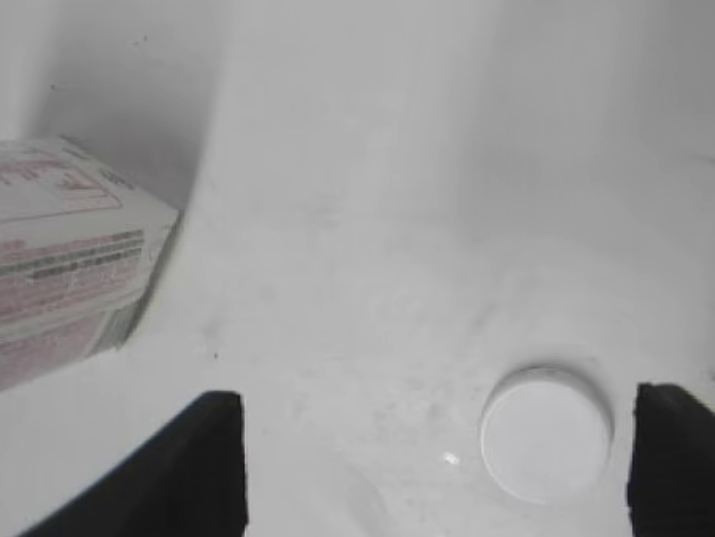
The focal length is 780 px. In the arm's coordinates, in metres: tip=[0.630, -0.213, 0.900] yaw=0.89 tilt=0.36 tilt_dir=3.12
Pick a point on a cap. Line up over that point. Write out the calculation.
Cap: at (545, 432)
Where the gripper would land: (521, 310)
Offset right in the image ≈ 0.008 m
Offset up in the image ≈ -0.036 m
Image right, in the arm's axes = (cos(yaw), sin(yaw)) = (cos(0.89), sin(0.89)) = (0.629, 0.777)
Image up, in the arm's axes = (-sin(yaw), cos(yaw)) = (-0.777, 0.629)
Move = offset right * image right + offset up * image up = 0.008 * (0.629, 0.777) + (-0.036) * (-0.777, 0.629) = (0.033, -0.016) m
New position = tip + move = (0.630, -0.213) + (0.033, -0.016) = (0.663, -0.229) m
Distance to move = sqrt(0.033^2 + (-0.016)^2) = 0.037 m
Lined up to begin with (within 0.02 m)? 0.037 >= 0.02, so no
